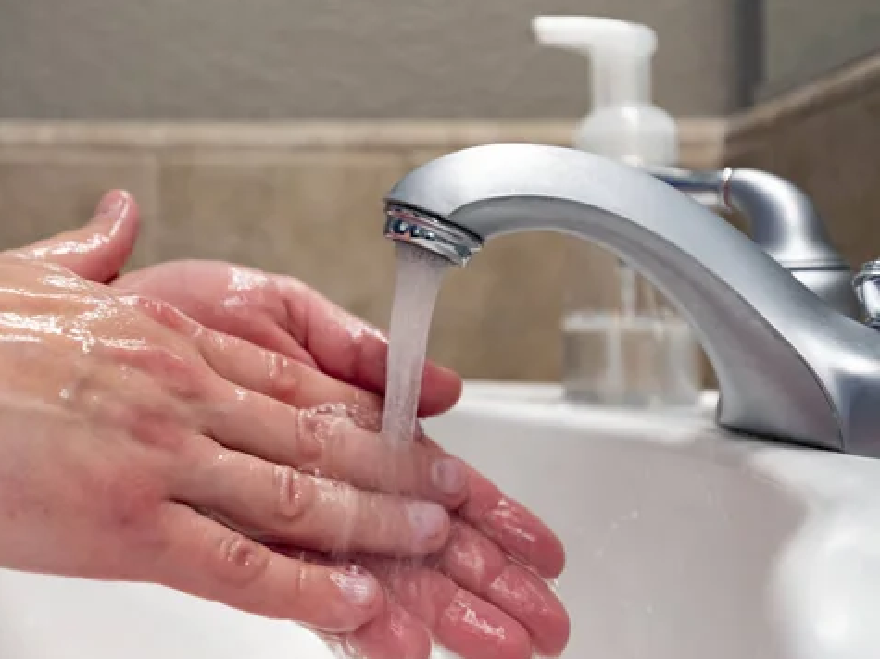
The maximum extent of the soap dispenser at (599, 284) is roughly 0.165 metres.
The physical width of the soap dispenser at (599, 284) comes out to 0.057 metres.
